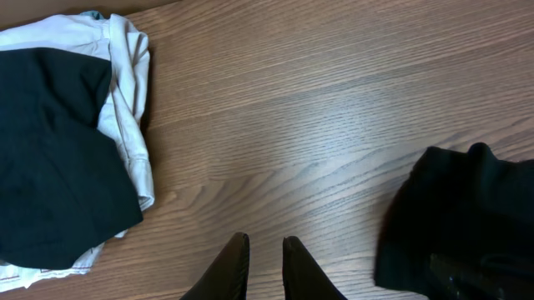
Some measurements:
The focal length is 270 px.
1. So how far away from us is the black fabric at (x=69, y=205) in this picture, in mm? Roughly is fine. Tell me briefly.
Looks like 232 millimeters.
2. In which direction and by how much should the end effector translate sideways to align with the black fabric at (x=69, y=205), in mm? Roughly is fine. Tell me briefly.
For the black fabric at (x=69, y=205): 171 millimeters left.
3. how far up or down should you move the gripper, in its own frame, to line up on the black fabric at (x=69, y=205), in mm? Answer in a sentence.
You'd move 73 millimeters down.
